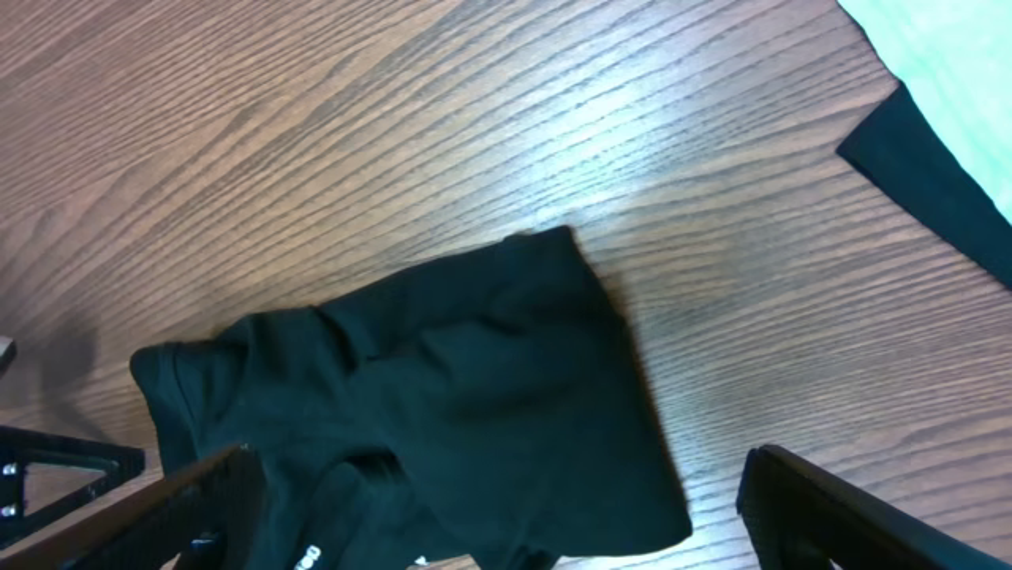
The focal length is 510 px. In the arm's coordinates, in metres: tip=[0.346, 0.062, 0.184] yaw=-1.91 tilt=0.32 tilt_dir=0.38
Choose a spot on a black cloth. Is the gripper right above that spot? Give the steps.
Black cloth: at (434, 398)
Spot straight below the gripper: (574, 293)
Offset right in the picture ≈ -0.066 m
Offset up in the picture ≈ -0.052 m
Picture right, in the arm's axes = (cos(yaw), sin(yaw)) = (cos(-1.91), sin(-1.91)) = (-0.333, -0.943)
Picture up, in the arm's axes = (-sin(yaw), cos(yaw)) = (0.943, -0.333)
Move = offset right · picture right + offset up · picture up = -0.066 · (-0.333, -0.943) + (-0.052) · (0.943, -0.333) = (-0.027, 0.080) m
Target = tip + move = (0.346, 0.062) + (-0.027, 0.080) = (0.319, 0.142) m
Distance to move = √((-0.027)² + 0.080²) = 0.084 m
Lined up (within 0.02 m)? 0.084 ≥ 0.02, so no
